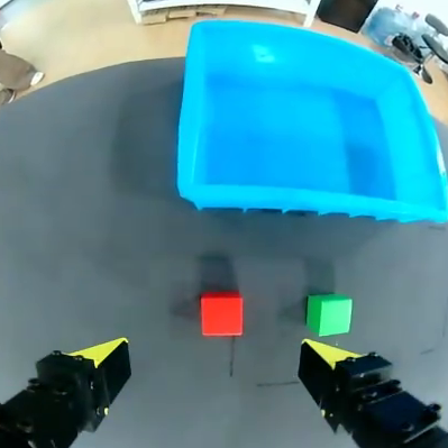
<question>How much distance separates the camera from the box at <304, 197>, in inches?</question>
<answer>5.0</answer>
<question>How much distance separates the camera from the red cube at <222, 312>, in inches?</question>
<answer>6.7</answer>
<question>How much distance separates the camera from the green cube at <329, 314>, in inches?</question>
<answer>6.6</answer>
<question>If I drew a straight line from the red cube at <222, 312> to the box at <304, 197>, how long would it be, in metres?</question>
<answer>0.099</answer>
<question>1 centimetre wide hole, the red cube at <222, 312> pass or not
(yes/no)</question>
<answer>No</answer>
